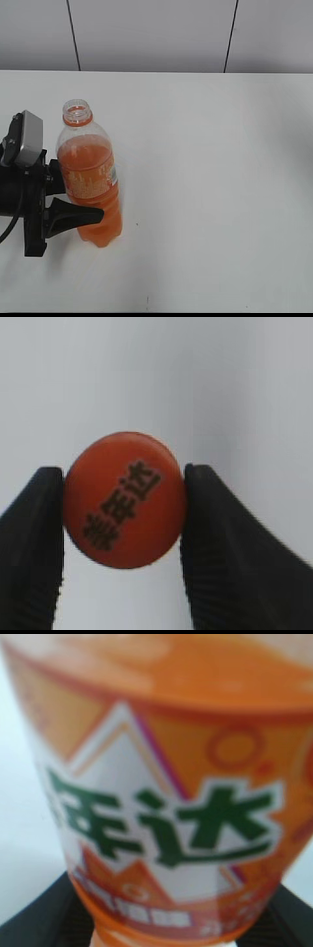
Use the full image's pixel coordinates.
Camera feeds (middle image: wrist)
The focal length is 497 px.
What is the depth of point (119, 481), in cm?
11.1
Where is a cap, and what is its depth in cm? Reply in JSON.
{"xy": [123, 499], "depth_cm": 11.0}
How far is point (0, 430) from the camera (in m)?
0.436
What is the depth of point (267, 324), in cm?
45.3
